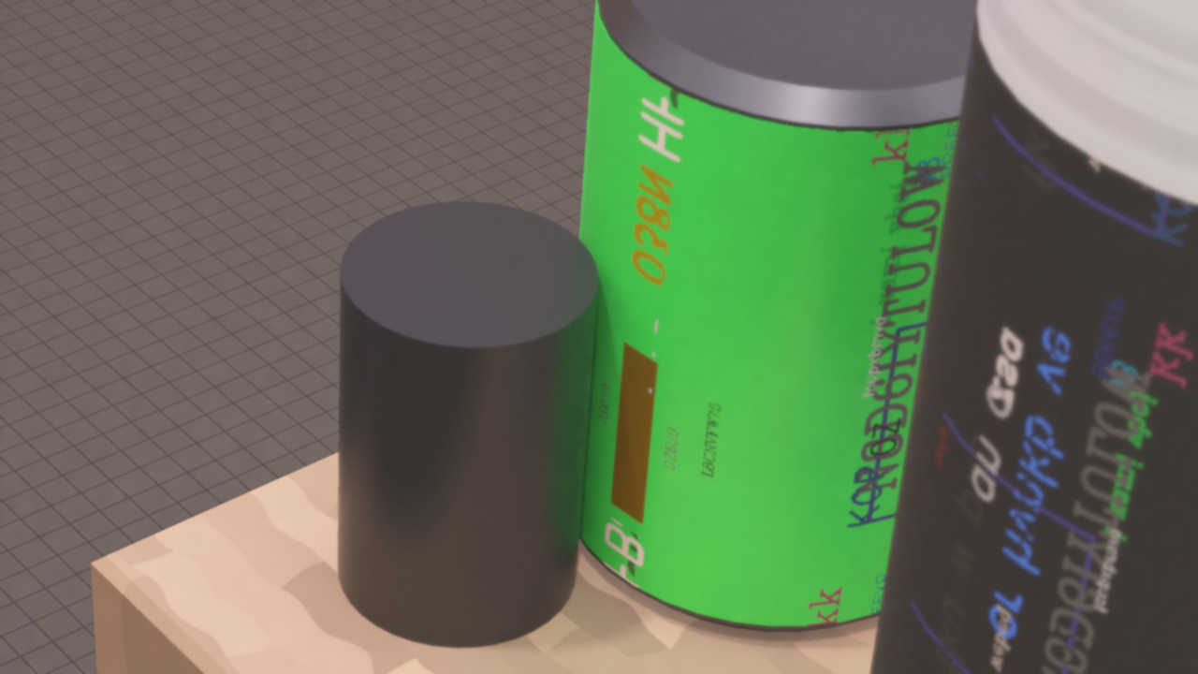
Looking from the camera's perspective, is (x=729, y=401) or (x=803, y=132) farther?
(x=729, y=401)

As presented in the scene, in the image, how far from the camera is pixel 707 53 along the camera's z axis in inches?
16.94

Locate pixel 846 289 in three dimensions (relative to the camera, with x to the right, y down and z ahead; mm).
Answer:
(39, -7, 441)

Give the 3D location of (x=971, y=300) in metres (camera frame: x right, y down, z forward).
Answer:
(0.048, -0.005, 0.356)

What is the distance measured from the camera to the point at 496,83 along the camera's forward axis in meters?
2.261

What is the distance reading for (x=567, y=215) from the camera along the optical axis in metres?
2.109

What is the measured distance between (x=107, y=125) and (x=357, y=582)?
68.37 inches

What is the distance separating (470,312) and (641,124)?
0.137 ft

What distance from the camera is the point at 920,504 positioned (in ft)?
1.251

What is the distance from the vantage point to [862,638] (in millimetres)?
488

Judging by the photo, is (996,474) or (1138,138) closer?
(1138,138)

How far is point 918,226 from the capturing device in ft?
1.435

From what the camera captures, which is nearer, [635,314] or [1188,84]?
[1188,84]

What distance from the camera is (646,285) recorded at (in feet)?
1.489

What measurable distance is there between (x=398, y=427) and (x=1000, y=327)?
135mm

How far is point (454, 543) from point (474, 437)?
0.023 metres

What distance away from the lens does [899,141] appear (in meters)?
0.426

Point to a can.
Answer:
[761,293]
